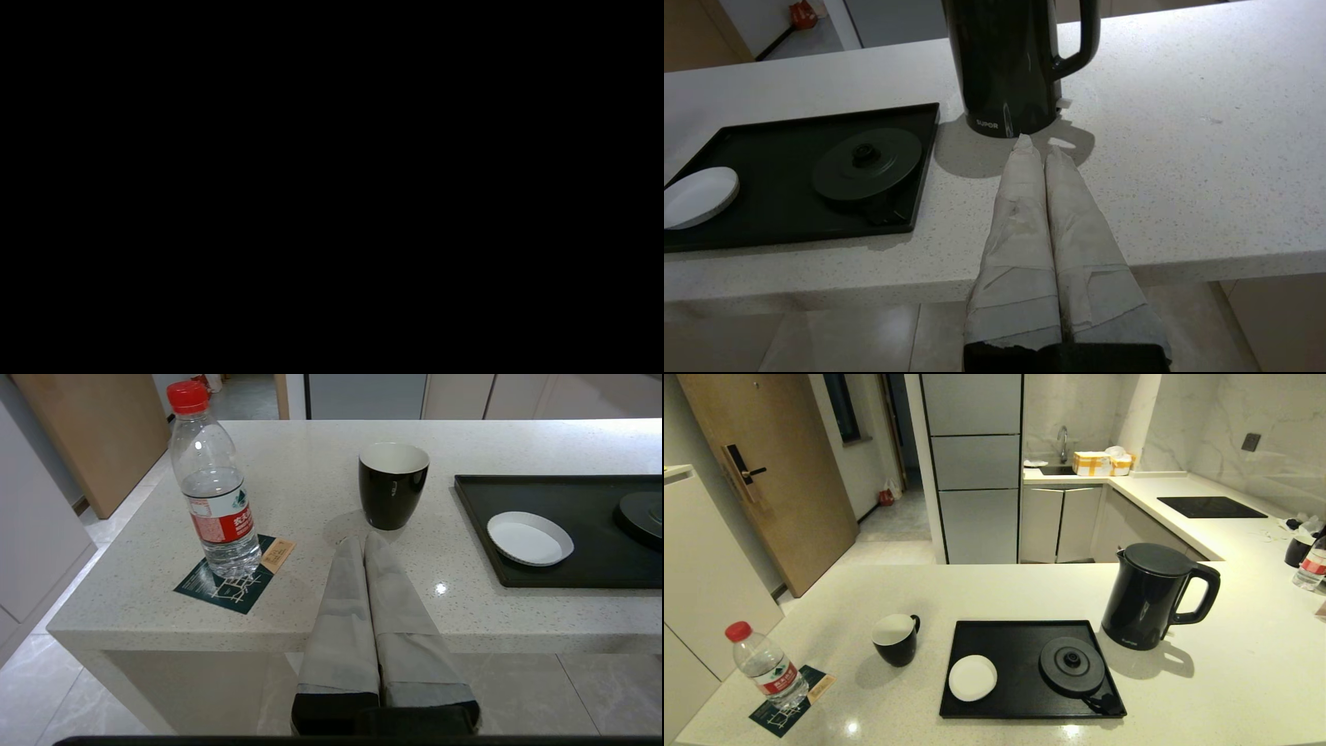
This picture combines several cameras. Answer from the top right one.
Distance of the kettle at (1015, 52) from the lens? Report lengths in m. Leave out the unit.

0.422

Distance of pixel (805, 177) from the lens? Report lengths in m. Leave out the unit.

0.495

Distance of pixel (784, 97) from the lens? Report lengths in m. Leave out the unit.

0.681

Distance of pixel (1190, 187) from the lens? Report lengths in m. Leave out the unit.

0.383

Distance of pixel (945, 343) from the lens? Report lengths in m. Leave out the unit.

1.142

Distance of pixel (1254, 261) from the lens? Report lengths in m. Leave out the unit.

0.325

